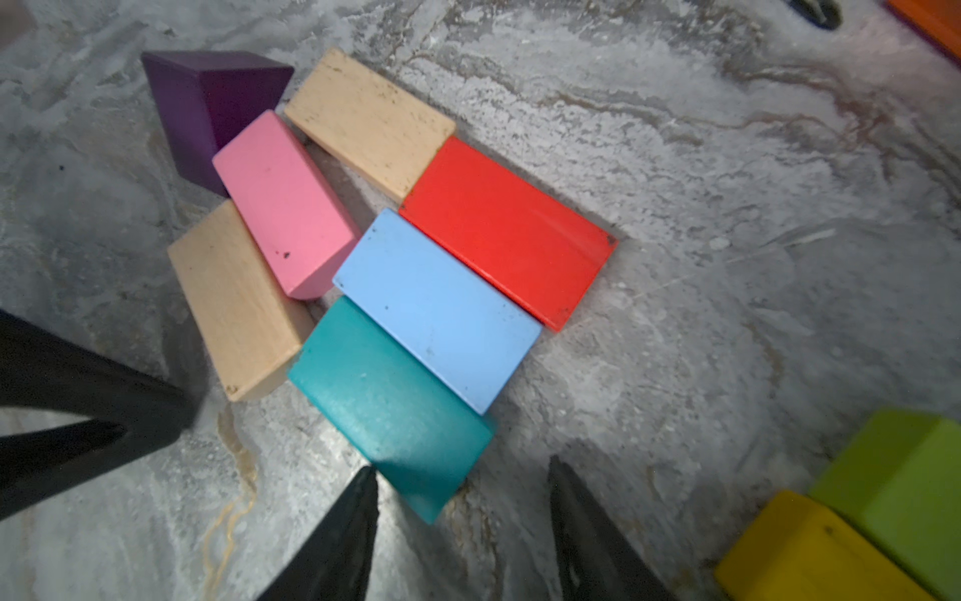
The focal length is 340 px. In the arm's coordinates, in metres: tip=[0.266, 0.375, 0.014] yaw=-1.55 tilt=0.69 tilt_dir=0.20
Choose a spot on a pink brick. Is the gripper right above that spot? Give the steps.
Pink brick: at (284, 209)
Going straight down, the gripper lands at: (467, 485)
Error right in the image ~ -0.061 m
Error up in the image ~ 0.077 m
Image right, in the arm's axes = (cos(yaw), sin(yaw)) = (cos(-1.55), sin(-1.55)) = (0.021, -1.000)
Image up, in the arm's axes = (-sin(yaw), cos(yaw)) = (1.000, 0.021)
Move = error right * image right + error up * image up = -0.061 * (0.021, -1.000) + 0.077 * (1.000, 0.021) = (0.076, 0.063) m
Goal = tip + move = (0.266, 0.375) + (0.076, 0.063) = (0.342, 0.438) m
Length of the move = sqrt(0.076**2 + 0.063**2) = 0.099 m
Lined up (within 0.02 m)? 0.099 >= 0.02, so no
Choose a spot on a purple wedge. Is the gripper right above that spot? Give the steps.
Purple wedge: at (208, 103)
Going straight down, the gripper lands at: (467, 485)
Error right in the image ~ -0.092 m
Error up in the image ~ 0.114 m
Image right, in the arm's axes = (cos(yaw), sin(yaw)) = (cos(-1.55), sin(-1.55)) = (0.021, -1.000)
Image up, in the arm's axes = (-sin(yaw), cos(yaw)) = (1.000, 0.021)
Move = error right * image right + error up * image up = -0.092 * (0.021, -1.000) + 0.114 * (1.000, 0.021) = (0.112, 0.094) m
Goal = tip + move = (0.266, 0.375) + (0.112, 0.094) = (0.378, 0.469) m
Length of the move = sqrt(0.112**2 + 0.094**2) = 0.146 m
Lined up (within 0.02 m)? 0.146 >= 0.02, so no
